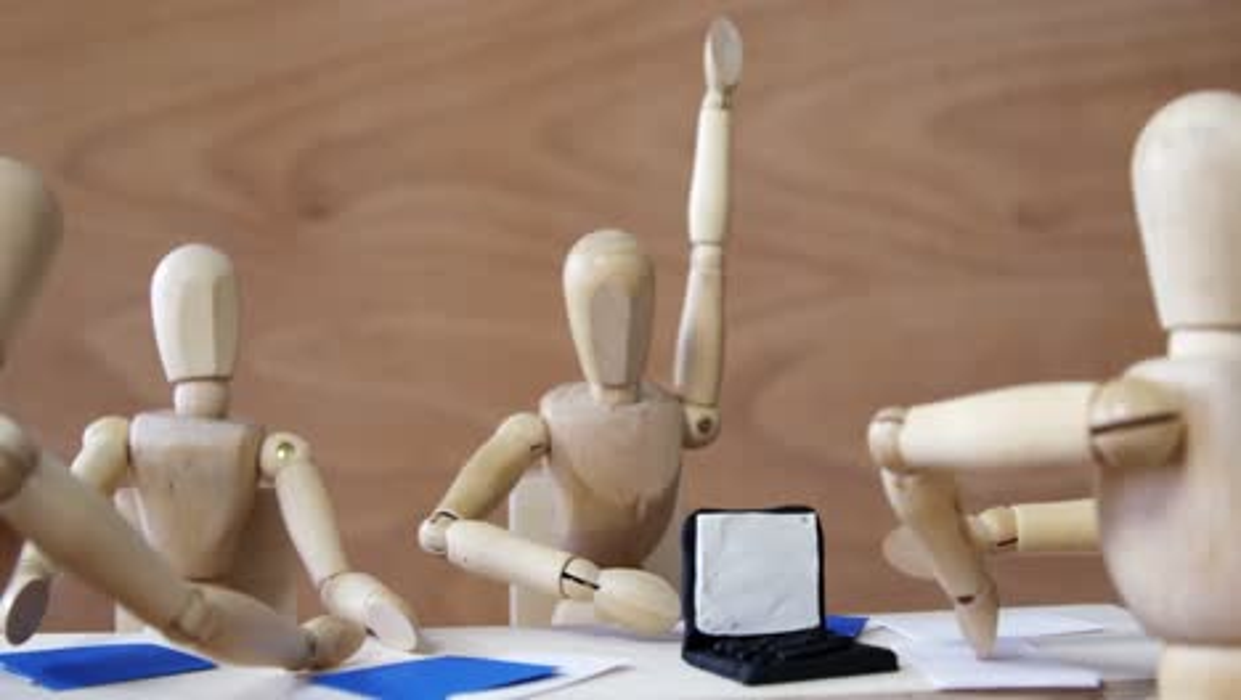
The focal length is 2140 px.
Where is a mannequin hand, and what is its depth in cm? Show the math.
Position in the image: (372, 608)
Opposite edges: (330, 579), (417, 640)
Span in the image = √((417 - 330)² + (640 - 579)²) = 106 px
Actual span ≈ 2.7 cm
Distance = focal length × actual span / span in the image = 2140 × 2.7 / 106 = 54.5 cm
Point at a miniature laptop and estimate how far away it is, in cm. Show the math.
Position in the image: (762, 600)
Opposite edges: (690, 515), (828, 677)
Span in the image = √((828 - 690)² + (677 - 515)²) = 213 px
Actual span ≈ 5.2 cm
Distance = focal length × actual span / span in the image = 2140 × 5.2 / 213 = 52.2 cm
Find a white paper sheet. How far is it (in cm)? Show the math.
Position in the image: (1006, 624)
Opposite edges: (871, 624), (1101, 627)
Span in the image = √((1101 - 871)² + (627 - 624)²) = 230 px
Actual span ≈ 6.1 cm
Distance = focal length × actual span / span in the image = 2140 × 6.1 / 230 = 56.8 cm
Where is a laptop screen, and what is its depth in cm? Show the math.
Position in the image: (757, 574)
Opposite edges: (696, 595), (818, 550)
Span in the image = √((818 - 696)² + (595 - 550)²) = 130 px
Actual span ≈ 3.2 cm
Distance = focal length × actual span / span in the image = 2140 × 3.2 / 130 = 52.7 cm
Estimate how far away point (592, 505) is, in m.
0.597
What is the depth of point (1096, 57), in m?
0.814
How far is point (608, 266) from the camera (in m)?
0.571
